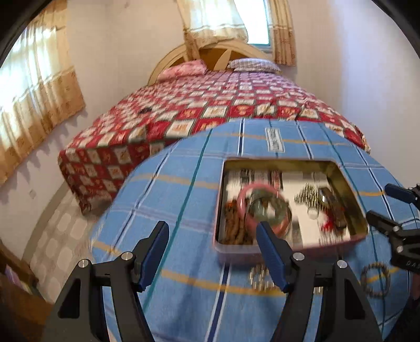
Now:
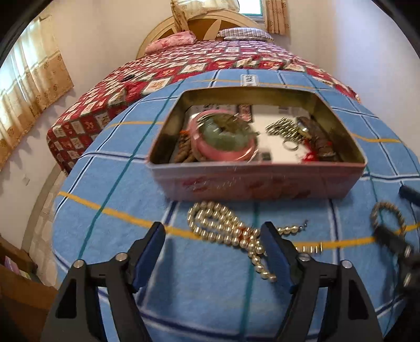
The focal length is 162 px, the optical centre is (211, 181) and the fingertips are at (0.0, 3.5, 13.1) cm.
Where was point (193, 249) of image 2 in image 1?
[245, 301]
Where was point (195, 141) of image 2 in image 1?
[246, 219]
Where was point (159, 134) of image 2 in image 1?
[218, 211]
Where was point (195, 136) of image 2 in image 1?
[245, 213]
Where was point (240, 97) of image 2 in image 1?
[272, 165]
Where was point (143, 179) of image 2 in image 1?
[195, 246]
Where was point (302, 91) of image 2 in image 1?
[324, 160]
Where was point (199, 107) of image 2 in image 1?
[236, 173]
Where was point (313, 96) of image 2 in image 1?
[332, 164]
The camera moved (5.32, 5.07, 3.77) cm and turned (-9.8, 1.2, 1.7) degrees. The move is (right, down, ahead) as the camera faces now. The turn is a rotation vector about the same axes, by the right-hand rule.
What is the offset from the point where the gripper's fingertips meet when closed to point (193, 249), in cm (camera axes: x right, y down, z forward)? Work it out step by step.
Same point in image 1: (245, 301)
Lens distortion: too large to triangulate
Depth by eye ≈ 12.2 cm
Right of the camera ≈ -1.5 cm
Down from the camera ≈ 5.5 cm
From the fingertips = (right, down, depth) - fingertips = (-1.5, 5.5, 12.2) - (0.0, 3.5, 13.1) = (-1.5, 2.0, -0.9) cm
Would the fingertips close on that exact spot? maybe
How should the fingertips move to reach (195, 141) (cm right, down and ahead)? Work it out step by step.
Same point in image 1: (246, 219)
Lens distortion: small
Corrected for the turn = (246, 219) rotated by (9.8, -1.2, -1.7) degrees = (242, 190)
Disparity in y = 190 - 141 = 49 px
Pixels from centre = 190 - 181 = 9 px
Depth = (focal length * move down - pixels from centre * move ahead) / disparity = (162 * 5.07 - 9 * 3.77) / 49 = (821.34 - 33.93) / 49 = 787.41 / 49 = 16.1 cm
Right of the camera = (x - centre x) * depth / focal length = (195 - 211) * 16.1 / 162 = -1.6 cm
Down from the camera = (y - centre y) * depth / focal length = (141 - 181) * 16.1 / 162 = -4.0 cm
From the fingertips = (right, down, depth) - fingertips = (-1.6, -4.0, 16.1) - (0.0, 3.5, 13.1) = (-1.6, -7.5, 3.0) cm
Would the fingertips close on that exact spot? no
